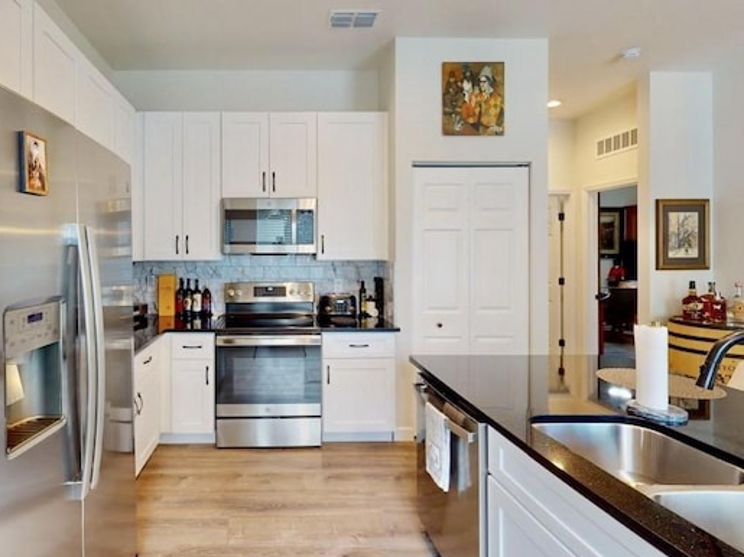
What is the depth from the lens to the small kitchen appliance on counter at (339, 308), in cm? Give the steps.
Edge pixels: (317, 310), (356, 310)
Real size across the line of sight ≈ 32.7 cm
Size in the image = 356 - 317 = 39 px
Focal length ≈ 600 px
Distance = focal length * real size / size in the image = 600 * 32.7 / 39 = 503.1 cm
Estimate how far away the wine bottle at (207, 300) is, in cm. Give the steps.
Edge pixels: (207, 286), (207, 318)
Real size across the line of sight ≈ 26.1 cm
Size in the image = 318 - 286 = 32 px
Distance = focal length * real size / size in the image = 600 * 26.1 / 32 = 489.4 cm
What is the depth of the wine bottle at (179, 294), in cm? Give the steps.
Edge pixels: (179, 277), (178, 316)
Real size across the line of sight ≈ 32.2 cm
Size in the image = sqrt((179 - 178)^2 + (316 - 277)^2) = 39 px
Distance = focal length * real size / size in the image = 600 * 32.2 / 39 = 495.4 cm
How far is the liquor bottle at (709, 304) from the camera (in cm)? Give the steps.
Edge pixels: (711, 281), (707, 321)
Real size across the line of sight ≈ 32.8 cm
Size in the image = sqrt((711 - 707)^2 + (321 - 281)^2) = 40 px
Distance = focal length * real size / size in the image = 600 * 32.8 / 40 = 492.0 cm
